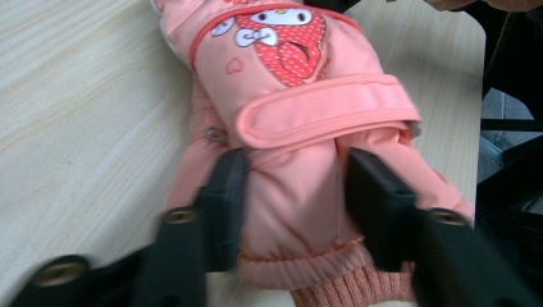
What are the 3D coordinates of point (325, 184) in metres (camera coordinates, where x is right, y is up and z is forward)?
(0.019, -0.011, 0.095)

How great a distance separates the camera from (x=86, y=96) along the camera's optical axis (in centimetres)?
15.1

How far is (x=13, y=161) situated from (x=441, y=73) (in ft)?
1.105

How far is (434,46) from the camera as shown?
0.964 ft

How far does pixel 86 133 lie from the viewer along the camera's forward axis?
0.143m

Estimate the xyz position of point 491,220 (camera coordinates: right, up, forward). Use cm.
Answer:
(30.8, -9.4, 38.7)

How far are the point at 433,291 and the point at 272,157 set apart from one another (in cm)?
5.7

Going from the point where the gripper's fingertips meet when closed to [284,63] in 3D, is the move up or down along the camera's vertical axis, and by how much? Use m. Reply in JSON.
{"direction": "up", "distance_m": 0.042}

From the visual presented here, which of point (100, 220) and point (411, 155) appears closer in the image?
point (411, 155)

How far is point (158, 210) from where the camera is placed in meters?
0.139

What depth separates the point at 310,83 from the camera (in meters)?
0.100

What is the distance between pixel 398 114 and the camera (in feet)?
0.318

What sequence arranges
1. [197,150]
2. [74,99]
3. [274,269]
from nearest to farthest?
[274,269]
[197,150]
[74,99]

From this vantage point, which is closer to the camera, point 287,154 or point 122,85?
point 287,154

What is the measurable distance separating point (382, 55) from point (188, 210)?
0.248m

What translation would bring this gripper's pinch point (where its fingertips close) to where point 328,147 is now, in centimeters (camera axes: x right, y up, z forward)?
(1.0, 1.0, -1.6)

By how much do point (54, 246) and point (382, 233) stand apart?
13.3cm

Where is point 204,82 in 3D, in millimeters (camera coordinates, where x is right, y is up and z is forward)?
(-31, 33, 127)

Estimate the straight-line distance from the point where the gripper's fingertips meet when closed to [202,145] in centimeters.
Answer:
4.5

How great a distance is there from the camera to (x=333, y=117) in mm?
95

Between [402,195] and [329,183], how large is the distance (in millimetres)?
28

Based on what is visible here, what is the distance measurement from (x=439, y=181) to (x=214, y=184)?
0.075 metres

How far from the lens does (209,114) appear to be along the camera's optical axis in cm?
13.5

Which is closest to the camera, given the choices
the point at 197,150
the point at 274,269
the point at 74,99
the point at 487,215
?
the point at 274,269

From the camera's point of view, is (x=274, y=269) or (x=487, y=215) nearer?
(x=274, y=269)

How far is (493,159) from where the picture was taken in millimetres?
1222

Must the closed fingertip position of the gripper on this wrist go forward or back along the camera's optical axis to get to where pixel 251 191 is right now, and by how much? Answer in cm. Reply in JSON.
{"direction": "back", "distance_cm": 1.8}
